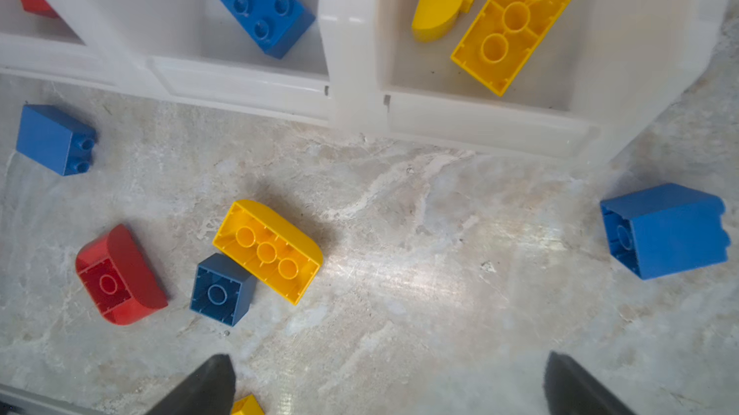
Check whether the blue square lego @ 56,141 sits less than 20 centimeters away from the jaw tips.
nope

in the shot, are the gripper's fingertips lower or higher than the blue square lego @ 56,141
lower

